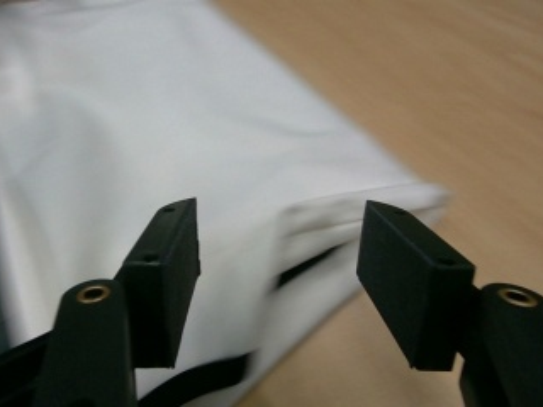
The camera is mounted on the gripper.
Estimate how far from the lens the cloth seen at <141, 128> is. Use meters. 0.226
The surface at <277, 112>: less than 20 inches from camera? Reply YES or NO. YES
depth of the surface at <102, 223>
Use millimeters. 179
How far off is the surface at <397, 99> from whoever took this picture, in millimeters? 274
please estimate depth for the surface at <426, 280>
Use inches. 2.9
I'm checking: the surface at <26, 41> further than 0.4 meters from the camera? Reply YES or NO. NO
